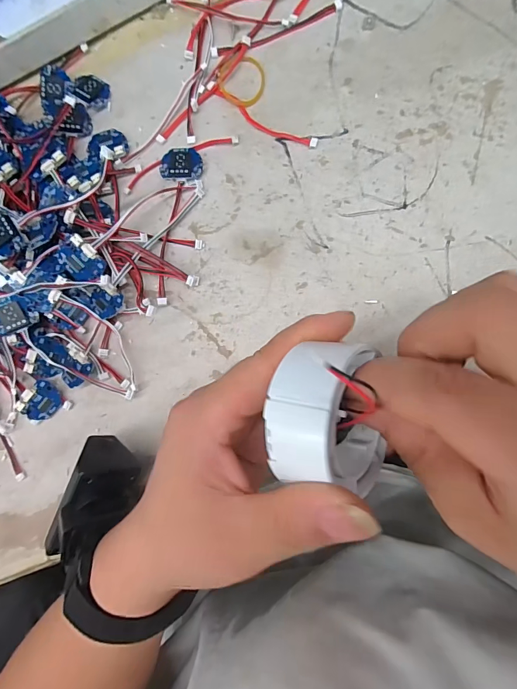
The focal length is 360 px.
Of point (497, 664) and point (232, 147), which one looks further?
point (232, 147)

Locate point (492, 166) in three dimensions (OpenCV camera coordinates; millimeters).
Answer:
(143, -109, 222)

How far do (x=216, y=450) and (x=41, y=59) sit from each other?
0.305 meters

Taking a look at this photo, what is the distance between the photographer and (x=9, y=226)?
0.722 ft

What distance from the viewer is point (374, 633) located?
0.165m

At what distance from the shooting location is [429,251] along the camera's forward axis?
0.224 meters

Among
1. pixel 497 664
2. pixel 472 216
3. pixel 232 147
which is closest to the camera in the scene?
pixel 497 664

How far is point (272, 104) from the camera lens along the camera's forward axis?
0.243 metres

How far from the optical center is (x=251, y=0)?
0.811 ft

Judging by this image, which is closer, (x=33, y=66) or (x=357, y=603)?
(x=357, y=603)

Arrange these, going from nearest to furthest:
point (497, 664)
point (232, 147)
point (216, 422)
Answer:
point (216, 422), point (497, 664), point (232, 147)

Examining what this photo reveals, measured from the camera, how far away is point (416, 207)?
227 mm

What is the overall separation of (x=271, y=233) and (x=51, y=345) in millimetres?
167

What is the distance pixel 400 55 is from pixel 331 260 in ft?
0.460

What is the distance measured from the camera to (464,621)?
169mm

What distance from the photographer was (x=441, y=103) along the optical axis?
22.8 centimetres

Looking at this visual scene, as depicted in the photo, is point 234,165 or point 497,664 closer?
point 497,664

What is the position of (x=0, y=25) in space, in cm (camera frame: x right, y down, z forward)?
(-17.2, -21.3, 24.3)

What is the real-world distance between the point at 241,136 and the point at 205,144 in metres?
0.025

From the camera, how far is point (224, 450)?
0.128 m

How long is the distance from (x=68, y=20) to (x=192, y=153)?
12.1 cm

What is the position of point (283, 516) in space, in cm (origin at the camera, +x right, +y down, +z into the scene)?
(0.8, 5.3, 11.2)

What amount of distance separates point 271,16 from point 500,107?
0.160 metres
